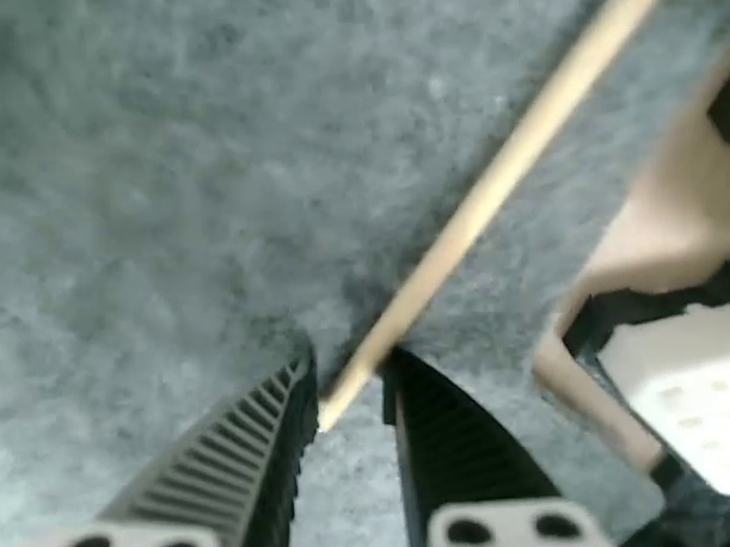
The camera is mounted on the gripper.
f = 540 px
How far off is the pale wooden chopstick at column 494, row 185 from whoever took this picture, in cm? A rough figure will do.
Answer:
11 cm or so.
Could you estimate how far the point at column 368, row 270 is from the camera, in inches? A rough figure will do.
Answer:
That's 5 in.
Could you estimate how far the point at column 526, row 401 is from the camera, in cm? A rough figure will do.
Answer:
14 cm from the camera.
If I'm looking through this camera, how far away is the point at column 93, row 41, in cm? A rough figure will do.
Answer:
9 cm.
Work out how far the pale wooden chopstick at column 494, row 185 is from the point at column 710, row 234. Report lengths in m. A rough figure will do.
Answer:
approx 0.06 m
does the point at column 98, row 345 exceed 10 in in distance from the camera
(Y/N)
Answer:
N
